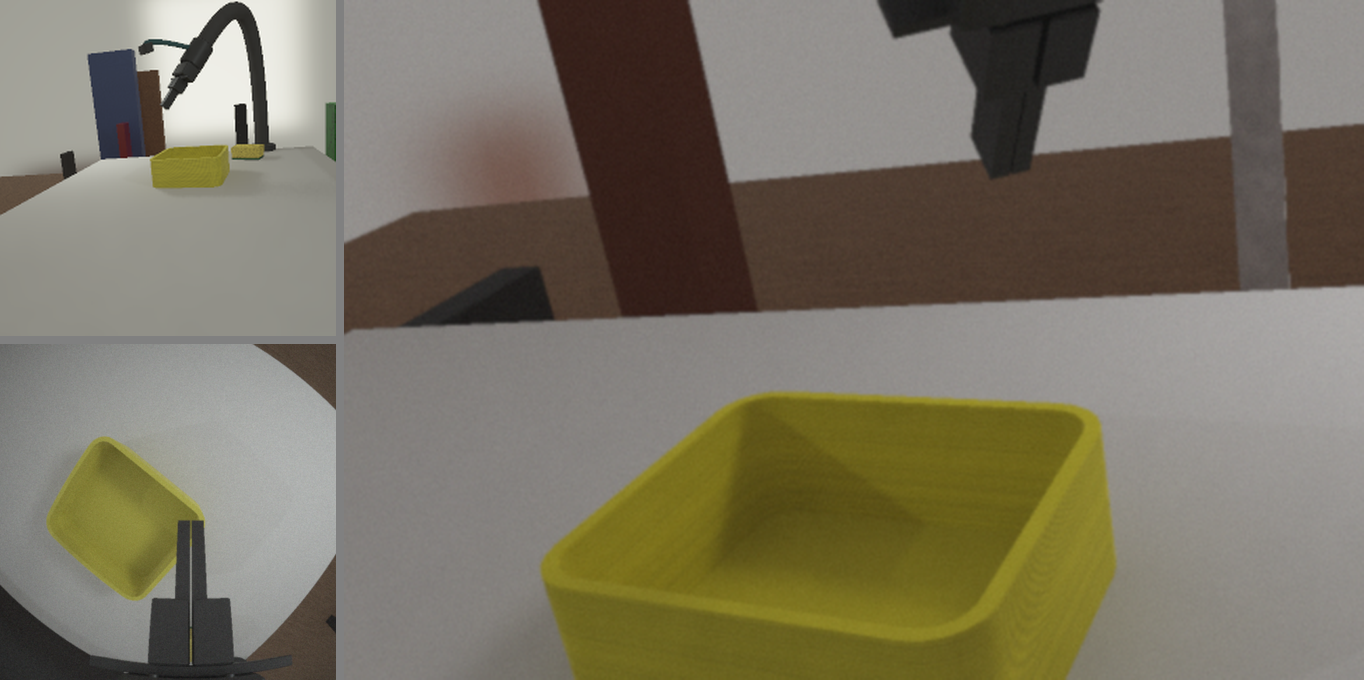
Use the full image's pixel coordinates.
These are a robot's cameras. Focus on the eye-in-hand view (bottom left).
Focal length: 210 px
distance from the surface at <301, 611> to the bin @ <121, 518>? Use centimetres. About 164.4 centimetres
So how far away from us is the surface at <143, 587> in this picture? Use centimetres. About 30.9 centimetres
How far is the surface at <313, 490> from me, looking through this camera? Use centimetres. About 30.1 centimetres
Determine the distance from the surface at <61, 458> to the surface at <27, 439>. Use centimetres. About 10.5 centimetres
